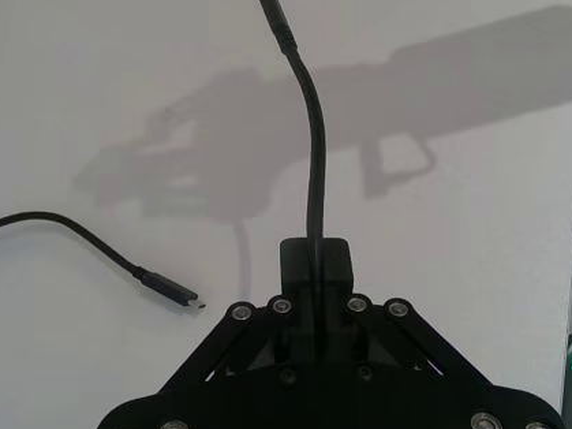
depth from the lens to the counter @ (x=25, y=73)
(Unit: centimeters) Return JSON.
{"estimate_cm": 37.1}
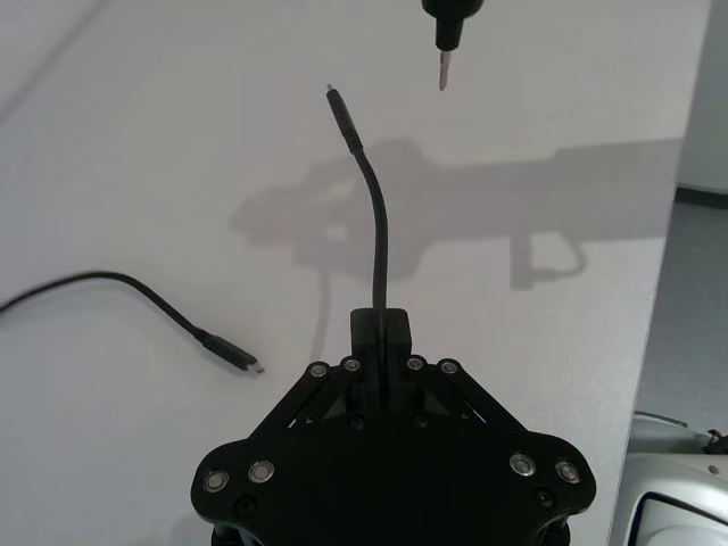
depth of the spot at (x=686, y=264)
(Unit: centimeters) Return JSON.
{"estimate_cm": 115.6}
